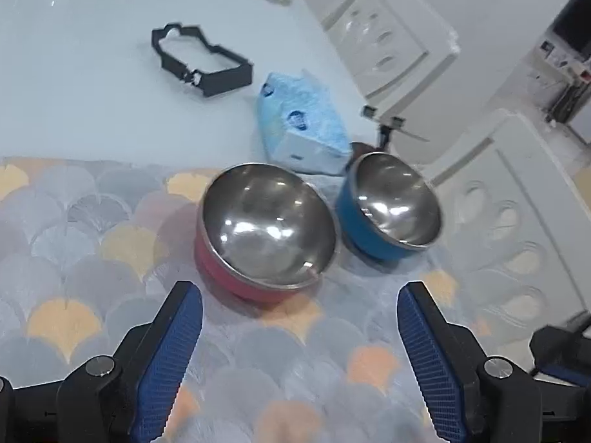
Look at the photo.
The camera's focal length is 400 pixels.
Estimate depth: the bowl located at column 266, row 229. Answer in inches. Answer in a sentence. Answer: The bowl located at column 266, row 229 is at a depth of 14.0 inches.
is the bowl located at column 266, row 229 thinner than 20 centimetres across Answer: Yes
